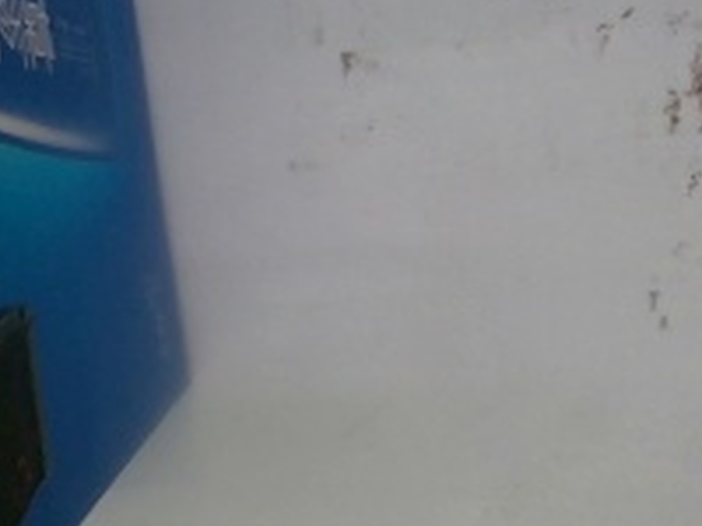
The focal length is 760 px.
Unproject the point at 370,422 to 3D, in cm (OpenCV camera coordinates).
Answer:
(0.7, 6.4, 30.4)

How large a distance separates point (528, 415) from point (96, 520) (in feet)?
0.608

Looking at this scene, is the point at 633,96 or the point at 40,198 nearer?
the point at 40,198

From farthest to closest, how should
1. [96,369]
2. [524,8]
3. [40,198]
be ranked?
[524,8]
[96,369]
[40,198]

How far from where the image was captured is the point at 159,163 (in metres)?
0.287

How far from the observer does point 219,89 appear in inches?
11.11

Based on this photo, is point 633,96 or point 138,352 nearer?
point 138,352

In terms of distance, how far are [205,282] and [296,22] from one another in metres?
0.103

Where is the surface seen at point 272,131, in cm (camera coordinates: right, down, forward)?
(-3.0, -4.9, 28.5)

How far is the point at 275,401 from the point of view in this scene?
303mm

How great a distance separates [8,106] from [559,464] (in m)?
0.241

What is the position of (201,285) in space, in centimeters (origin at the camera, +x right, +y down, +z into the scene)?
(-5.9, 0.9, 29.5)

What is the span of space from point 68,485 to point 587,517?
21.4 centimetres

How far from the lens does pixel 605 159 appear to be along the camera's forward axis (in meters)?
0.284

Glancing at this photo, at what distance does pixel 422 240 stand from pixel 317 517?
12.3 centimetres

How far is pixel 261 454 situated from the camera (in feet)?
1.008

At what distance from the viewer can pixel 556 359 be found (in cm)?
29.8

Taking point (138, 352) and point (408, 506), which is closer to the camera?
point (138, 352)

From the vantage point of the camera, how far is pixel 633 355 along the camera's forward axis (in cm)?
29.7

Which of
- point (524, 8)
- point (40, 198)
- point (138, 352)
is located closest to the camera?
point (40, 198)

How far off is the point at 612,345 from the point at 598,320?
11 millimetres

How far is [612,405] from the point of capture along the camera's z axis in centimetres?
30.1

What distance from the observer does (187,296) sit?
0.296 meters
